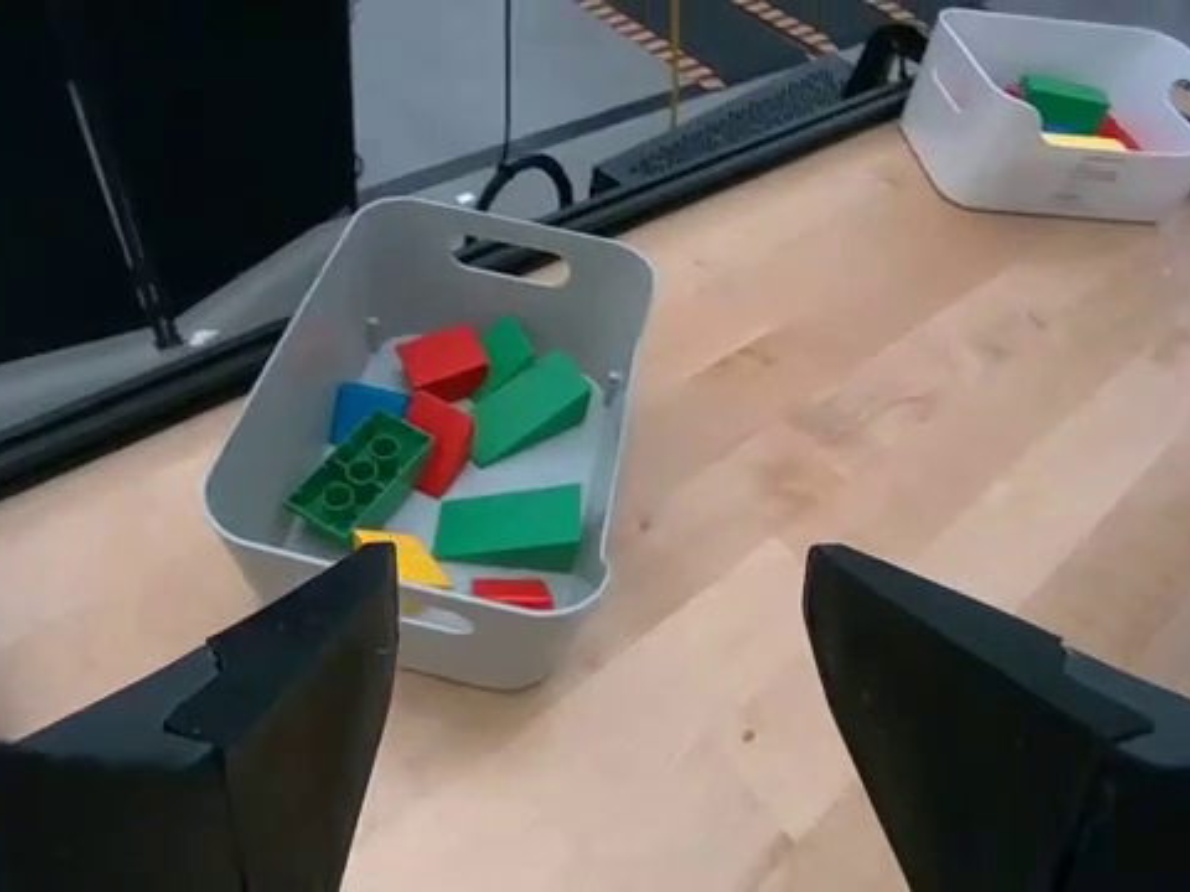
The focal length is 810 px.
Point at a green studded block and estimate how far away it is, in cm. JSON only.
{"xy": [353, 494], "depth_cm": 34.1}
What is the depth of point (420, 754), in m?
0.299
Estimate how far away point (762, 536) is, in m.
0.376
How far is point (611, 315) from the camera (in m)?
0.388
